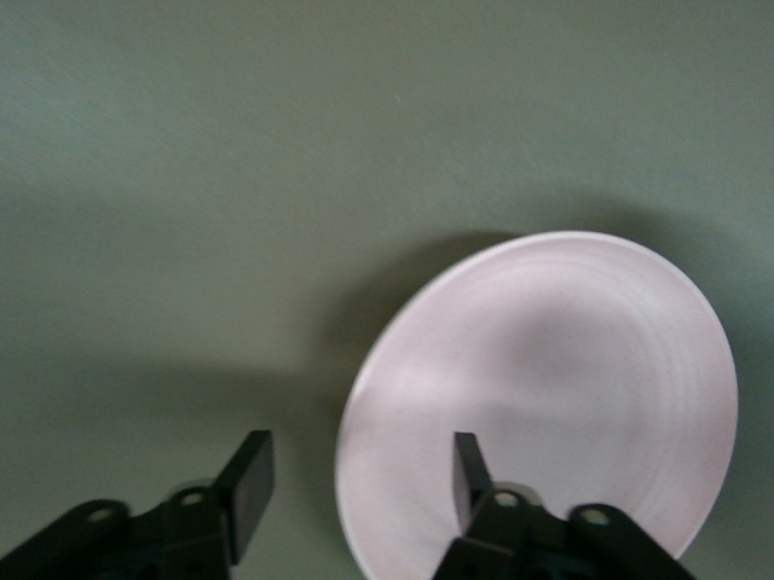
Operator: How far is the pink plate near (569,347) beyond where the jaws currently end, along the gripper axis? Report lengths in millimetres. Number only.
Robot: 63
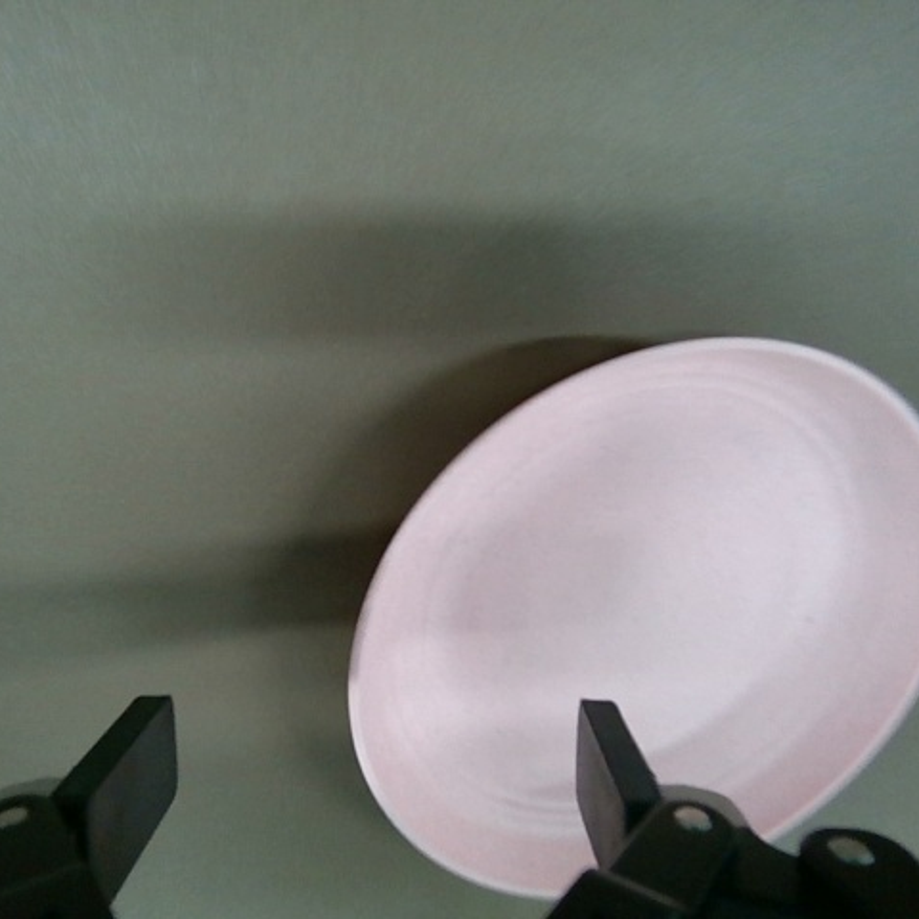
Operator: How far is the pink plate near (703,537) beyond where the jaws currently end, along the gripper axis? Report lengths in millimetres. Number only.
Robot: 91
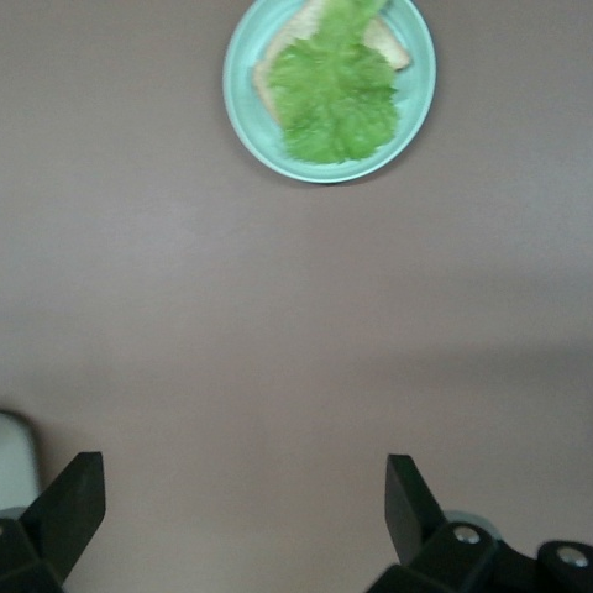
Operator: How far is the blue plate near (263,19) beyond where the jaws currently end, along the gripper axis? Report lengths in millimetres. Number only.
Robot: 325
